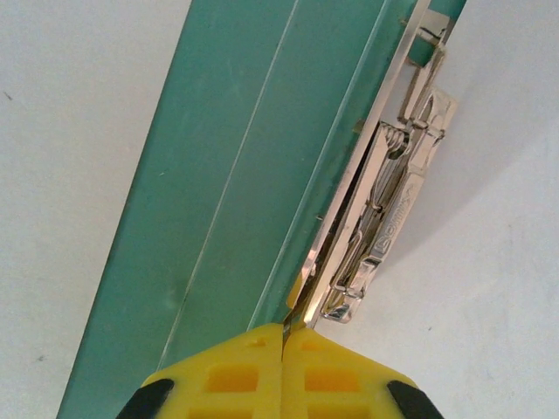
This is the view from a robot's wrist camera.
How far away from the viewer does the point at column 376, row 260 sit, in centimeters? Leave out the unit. 9.6
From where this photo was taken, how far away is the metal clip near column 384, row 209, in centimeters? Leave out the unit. 9.2
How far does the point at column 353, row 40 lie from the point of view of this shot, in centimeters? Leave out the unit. 7.5
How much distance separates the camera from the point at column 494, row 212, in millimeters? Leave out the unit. 113
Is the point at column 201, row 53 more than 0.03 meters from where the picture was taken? Yes.
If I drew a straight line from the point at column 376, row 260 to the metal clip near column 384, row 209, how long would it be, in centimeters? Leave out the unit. 1.5
